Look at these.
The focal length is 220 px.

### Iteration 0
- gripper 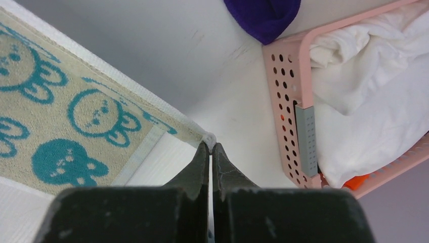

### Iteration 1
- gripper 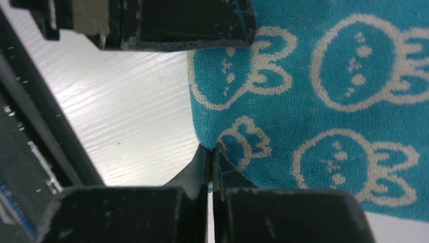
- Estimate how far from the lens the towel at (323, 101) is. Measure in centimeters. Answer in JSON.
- {"result_cm": 12.3}
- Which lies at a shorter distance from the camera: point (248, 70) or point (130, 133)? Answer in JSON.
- {"result": "point (248, 70)"}
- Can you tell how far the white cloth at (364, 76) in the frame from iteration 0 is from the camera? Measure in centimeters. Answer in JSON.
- {"result_cm": 19.3}
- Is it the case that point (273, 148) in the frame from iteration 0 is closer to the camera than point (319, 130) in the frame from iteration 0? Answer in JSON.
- {"result": false}
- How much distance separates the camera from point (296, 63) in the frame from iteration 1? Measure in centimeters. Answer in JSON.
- {"result_cm": 12.1}
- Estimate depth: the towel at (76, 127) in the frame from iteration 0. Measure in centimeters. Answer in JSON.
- {"result_cm": 21.3}
